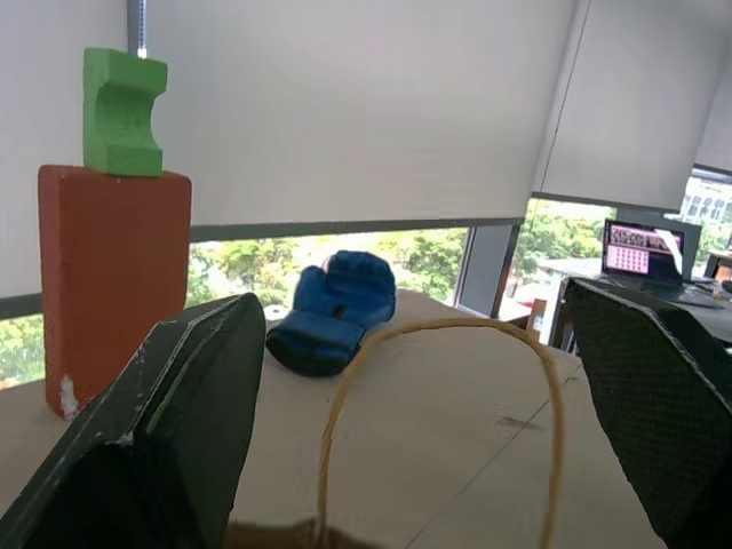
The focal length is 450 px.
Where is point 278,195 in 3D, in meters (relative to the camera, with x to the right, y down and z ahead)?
(-0.165, -0.155, 0.871)

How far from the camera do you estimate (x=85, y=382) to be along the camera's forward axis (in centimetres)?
43.4

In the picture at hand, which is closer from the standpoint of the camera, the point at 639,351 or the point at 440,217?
the point at 639,351

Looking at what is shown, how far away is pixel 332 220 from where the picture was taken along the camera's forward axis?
993 mm

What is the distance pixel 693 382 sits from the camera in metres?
0.064

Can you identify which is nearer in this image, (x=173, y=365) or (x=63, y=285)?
(x=173, y=365)

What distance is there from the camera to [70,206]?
1.189 feet

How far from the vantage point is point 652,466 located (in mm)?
73

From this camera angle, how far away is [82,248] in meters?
0.383

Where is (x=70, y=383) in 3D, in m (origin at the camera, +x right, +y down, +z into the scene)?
(-0.278, 0.103, 0.423)

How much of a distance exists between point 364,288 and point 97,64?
0.513 meters

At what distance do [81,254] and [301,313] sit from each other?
322mm

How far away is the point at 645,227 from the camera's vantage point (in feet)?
5.240

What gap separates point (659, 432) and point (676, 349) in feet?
0.048

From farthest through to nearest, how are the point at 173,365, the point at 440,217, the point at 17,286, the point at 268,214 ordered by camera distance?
the point at 440,217, the point at 268,214, the point at 17,286, the point at 173,365

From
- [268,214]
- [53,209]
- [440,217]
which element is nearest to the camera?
[53,209]

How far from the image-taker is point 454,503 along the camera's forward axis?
40.4 centimetres

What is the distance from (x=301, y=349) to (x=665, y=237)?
1534 millimetres

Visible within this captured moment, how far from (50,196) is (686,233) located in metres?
1.883

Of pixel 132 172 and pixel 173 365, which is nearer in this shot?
pixel 173 365

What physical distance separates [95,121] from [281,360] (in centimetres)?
36.3

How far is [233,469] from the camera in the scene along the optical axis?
3.09 inches

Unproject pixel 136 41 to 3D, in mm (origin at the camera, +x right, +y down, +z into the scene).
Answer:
(-310, -319, 610)
